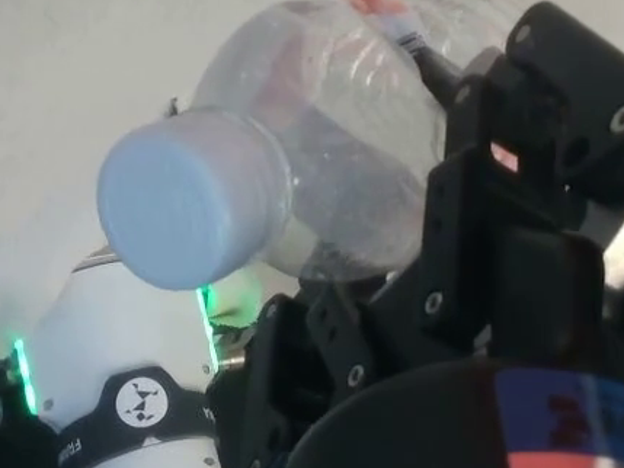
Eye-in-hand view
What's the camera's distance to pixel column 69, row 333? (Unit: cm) 65.8
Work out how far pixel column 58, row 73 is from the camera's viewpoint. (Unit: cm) 49.0
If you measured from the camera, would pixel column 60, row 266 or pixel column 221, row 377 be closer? pixel column 60, row 266
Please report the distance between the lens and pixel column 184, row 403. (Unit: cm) 65.6
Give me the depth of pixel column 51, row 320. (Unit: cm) 66.3
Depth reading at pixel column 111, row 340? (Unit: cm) 65.6
